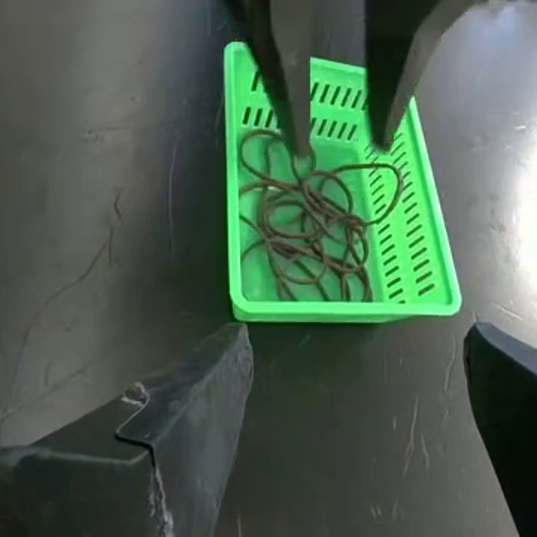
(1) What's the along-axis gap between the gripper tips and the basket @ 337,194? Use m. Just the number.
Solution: 0.211
